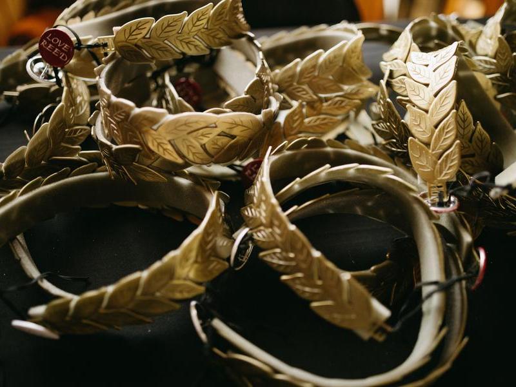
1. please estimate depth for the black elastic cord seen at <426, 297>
The distance from the camera to the black elastic cord seen at <426, 297> is 17.8 inches.
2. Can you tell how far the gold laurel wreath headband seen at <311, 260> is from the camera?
Looking through the camera, the gold laurel wreath headband seen at <311, 260> is about 17.4 inches away.
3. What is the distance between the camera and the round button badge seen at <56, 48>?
Measured from the camera, the round button badge seen at <56, 48> is 23.2 inches away.
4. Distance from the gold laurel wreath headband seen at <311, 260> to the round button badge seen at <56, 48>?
The direct distance between the round button badge seen at <56, 48> and the gold laurel wreath headband seen at <311, 260> works out to 10.2 inches.
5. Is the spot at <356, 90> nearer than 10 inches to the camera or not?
No.
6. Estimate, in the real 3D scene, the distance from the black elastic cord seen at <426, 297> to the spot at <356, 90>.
The black elastic cord seen at <426, 297> and the spot at <356, 90> sit about 9.1 inches from each other.
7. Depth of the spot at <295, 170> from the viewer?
Looking through the camera, the spot at <295, 170> is about 22.4 inches away.
